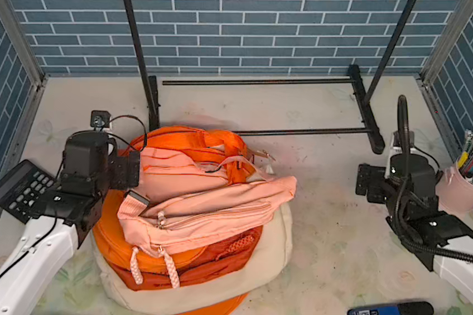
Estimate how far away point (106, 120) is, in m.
0.731
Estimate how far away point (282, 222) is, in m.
0.804
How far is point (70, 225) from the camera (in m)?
0.555
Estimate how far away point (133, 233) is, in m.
0.656
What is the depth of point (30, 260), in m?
0.499
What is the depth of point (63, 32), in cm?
115.5
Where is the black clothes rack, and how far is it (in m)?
(363, 100), 1.144 m
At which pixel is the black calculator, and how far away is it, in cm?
(23, 189), 96.4 cm
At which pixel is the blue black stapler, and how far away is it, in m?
(384, 314), 0.774 m
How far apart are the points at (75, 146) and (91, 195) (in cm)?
8.0
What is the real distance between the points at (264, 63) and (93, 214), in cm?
77.1
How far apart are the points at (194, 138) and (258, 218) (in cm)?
28.7
